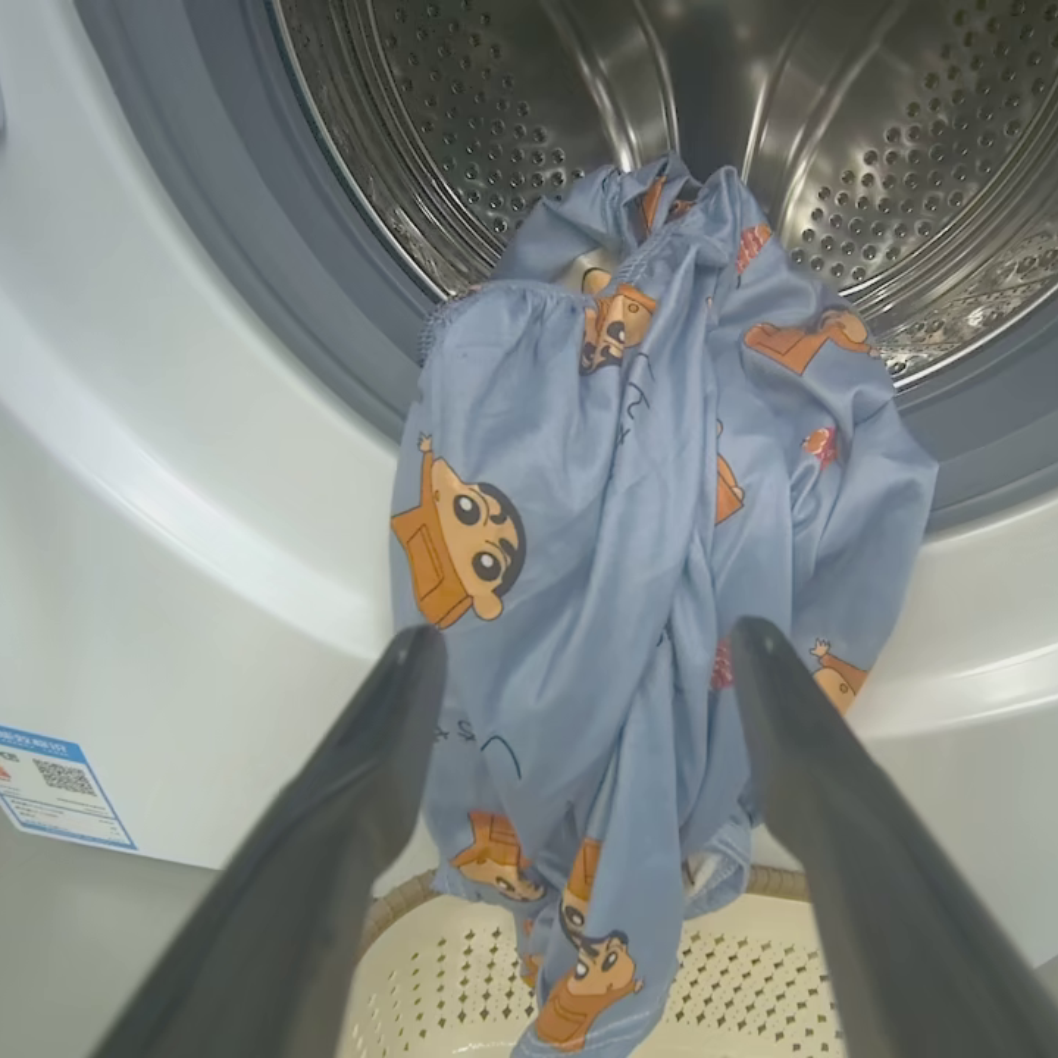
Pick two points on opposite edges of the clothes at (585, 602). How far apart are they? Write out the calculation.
True span ≈ 16.3 cm
Edge pixels: (388, 557), (870, 669)
Apparent span = sqrt((870 - 388)^2 + (669 - 557)^2) = 495 px
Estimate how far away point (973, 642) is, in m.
0.26
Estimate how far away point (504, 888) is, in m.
0.27
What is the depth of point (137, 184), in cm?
19.7
